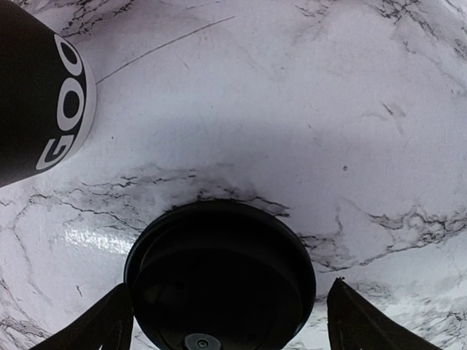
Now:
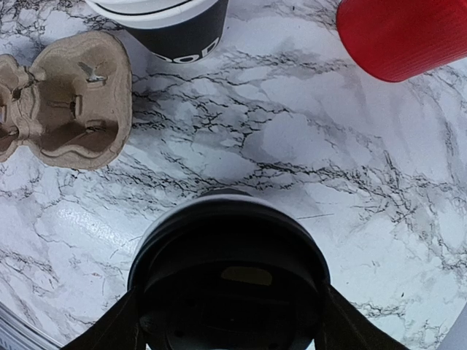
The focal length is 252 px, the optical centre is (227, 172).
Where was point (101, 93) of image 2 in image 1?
out of view
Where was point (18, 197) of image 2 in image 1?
out of view
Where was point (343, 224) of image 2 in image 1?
[268, 32]
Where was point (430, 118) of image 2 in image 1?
out of view
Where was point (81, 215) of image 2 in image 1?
out of view
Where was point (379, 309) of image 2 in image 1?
[442, 221]
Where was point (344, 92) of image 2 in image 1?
out of view
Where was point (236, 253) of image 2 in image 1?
on the gripper
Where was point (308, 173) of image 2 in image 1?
out of view
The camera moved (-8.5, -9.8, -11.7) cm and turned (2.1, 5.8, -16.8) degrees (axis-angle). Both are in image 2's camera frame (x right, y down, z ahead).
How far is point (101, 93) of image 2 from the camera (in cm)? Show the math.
Match in image 1: out of view, so can't triangulate
Depth by eye ≈ 19.7 cm
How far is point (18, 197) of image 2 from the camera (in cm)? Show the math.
Match in image 1: out of view, so can't triangulate
Depth by eye ≈ 20.7 cm
